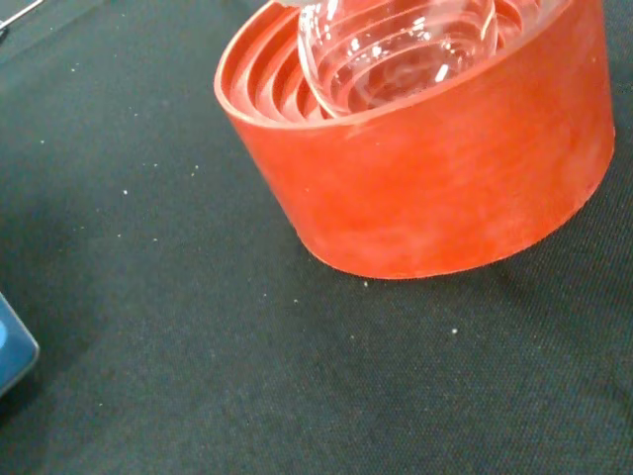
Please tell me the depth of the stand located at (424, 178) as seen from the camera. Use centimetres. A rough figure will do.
13 centimetres.
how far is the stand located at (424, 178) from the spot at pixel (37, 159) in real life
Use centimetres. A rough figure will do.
22 centimetres.
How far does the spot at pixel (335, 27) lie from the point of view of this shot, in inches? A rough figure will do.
6 inches.
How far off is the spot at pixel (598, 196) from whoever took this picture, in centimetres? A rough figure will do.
15 centimetres.
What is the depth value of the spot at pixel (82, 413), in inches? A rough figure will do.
6 inches.
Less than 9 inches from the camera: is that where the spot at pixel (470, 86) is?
Yes.
